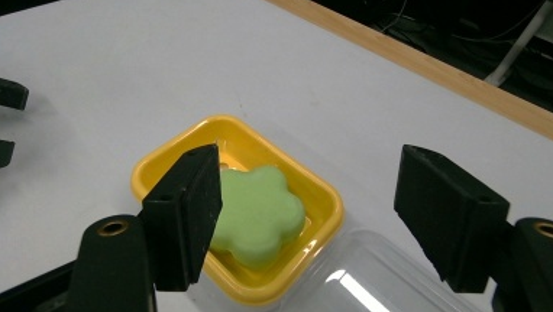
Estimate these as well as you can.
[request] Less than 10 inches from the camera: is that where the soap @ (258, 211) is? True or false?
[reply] True.
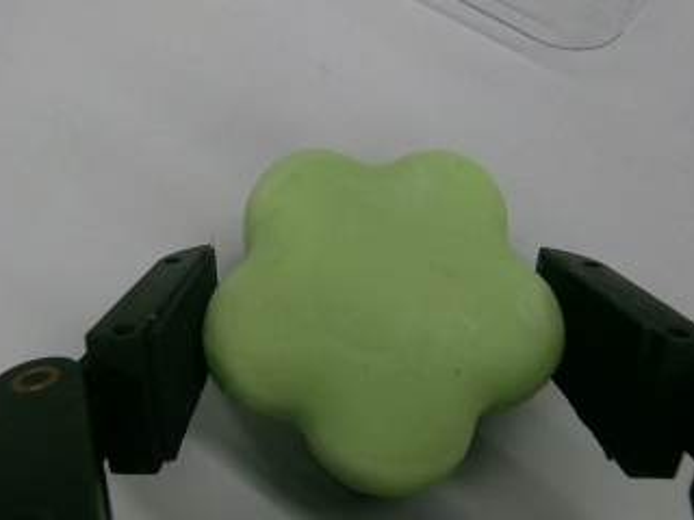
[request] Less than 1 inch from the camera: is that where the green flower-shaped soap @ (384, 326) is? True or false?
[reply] False.
